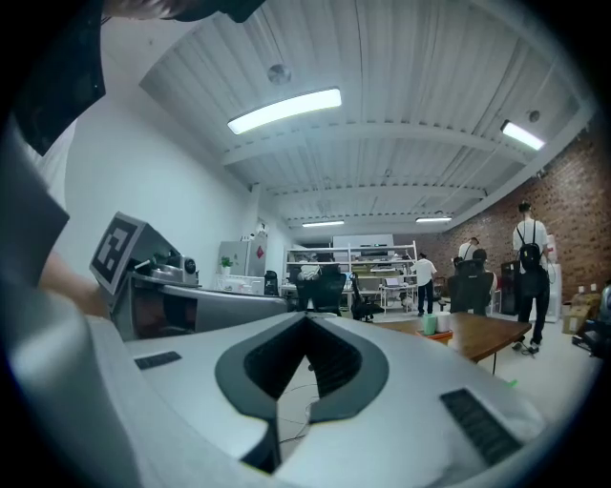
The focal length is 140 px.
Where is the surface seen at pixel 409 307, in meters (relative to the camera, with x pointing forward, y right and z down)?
(2.971, 2.606, 1.638)

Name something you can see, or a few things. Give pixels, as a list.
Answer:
- table (478, 331)

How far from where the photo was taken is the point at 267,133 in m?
1.649

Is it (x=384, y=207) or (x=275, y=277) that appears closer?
(x=275, y=277)

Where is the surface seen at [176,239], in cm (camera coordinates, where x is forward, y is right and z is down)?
(132.9, -148.2, -2.9)

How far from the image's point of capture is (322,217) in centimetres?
431.0

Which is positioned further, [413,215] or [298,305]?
[413,215]

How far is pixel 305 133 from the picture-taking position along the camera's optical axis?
158.9cm

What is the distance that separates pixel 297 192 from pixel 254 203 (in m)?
0.993

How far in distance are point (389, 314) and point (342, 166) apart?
3356mm

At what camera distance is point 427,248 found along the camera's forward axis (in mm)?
4124

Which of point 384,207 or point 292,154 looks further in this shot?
point 384,207

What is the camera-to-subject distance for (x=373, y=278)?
3526 mm

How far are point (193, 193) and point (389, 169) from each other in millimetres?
3048

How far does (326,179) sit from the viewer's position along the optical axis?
102.82 inches

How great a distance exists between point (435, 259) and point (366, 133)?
16.168ft

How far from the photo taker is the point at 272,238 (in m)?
3.234

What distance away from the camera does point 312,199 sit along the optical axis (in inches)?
121.33
